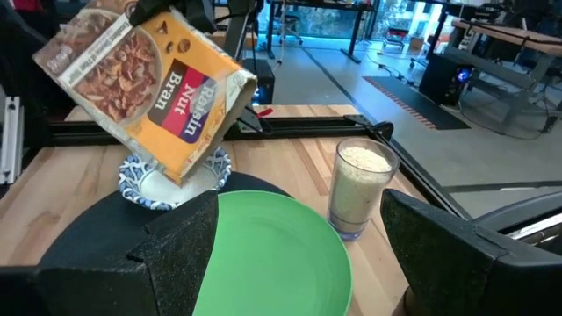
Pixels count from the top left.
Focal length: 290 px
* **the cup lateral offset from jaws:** 4.0 in to the right
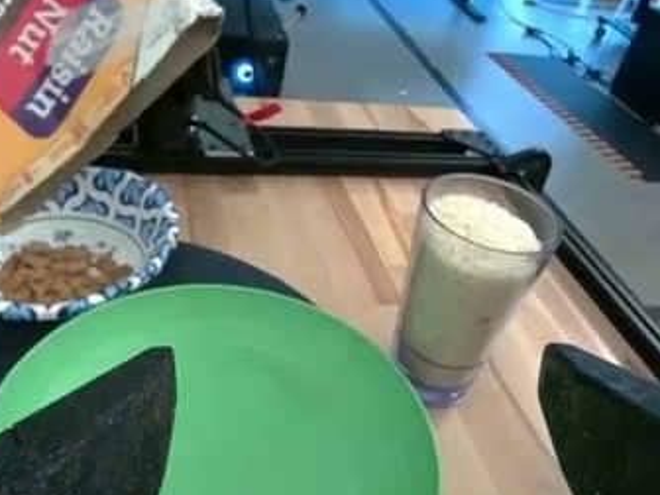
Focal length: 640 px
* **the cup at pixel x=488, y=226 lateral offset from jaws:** 3.6 in to the right
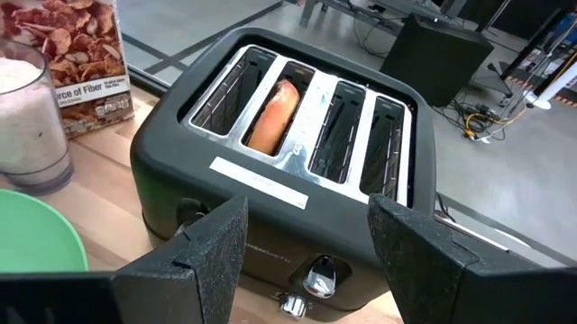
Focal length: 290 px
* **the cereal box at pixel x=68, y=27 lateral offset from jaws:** 10.0 in to the left
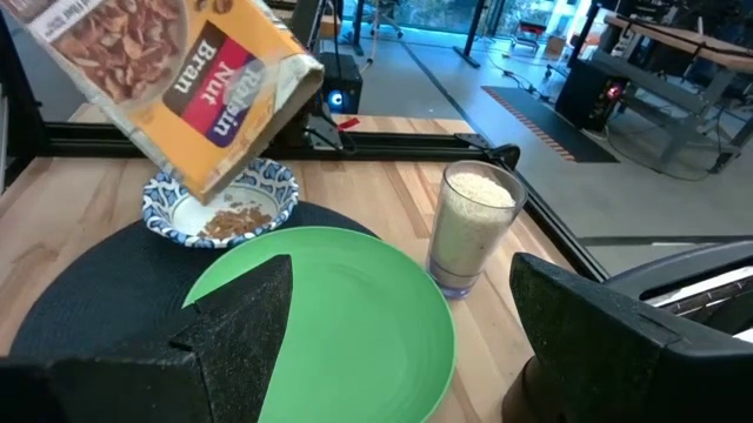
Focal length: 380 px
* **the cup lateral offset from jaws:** 3.2 in to the right
